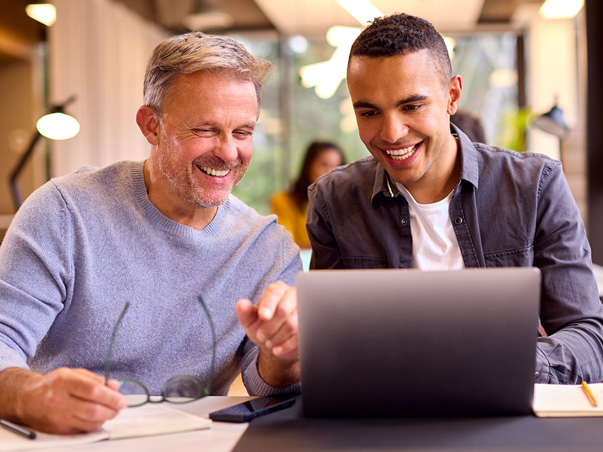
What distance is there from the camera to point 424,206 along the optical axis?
1777 mm

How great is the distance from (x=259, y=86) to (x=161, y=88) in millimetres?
235

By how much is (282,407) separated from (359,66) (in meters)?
0.85

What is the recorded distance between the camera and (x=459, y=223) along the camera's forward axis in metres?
1.75

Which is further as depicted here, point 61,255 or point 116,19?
point 116,19

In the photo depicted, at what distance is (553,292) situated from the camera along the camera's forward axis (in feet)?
5.41

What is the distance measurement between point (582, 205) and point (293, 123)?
3.55 metres

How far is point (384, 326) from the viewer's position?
3.37 feet

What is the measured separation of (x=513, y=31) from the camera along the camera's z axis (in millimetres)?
7897

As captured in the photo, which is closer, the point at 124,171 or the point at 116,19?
the point at 124,171

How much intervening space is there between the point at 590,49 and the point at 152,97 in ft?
12.6

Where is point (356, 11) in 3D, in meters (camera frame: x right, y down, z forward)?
(0.42, -1.64, 5.36)

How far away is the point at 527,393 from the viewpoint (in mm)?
1073

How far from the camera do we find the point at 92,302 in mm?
1528

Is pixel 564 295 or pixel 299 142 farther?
pixel 299 142

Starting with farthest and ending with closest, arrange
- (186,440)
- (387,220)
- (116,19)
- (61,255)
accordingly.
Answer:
(116,19), (387,220), (61,255), (186,440)

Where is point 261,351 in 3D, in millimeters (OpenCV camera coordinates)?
(-76, 239, 1344)

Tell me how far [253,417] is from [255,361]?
0.79ft

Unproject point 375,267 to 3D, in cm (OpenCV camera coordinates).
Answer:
(19, 11, 183)

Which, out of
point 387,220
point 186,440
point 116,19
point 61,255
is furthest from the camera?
point 116,19

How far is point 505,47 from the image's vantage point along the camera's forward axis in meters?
7.94

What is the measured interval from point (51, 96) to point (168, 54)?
5.27m

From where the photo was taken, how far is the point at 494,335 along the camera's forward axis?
102cm
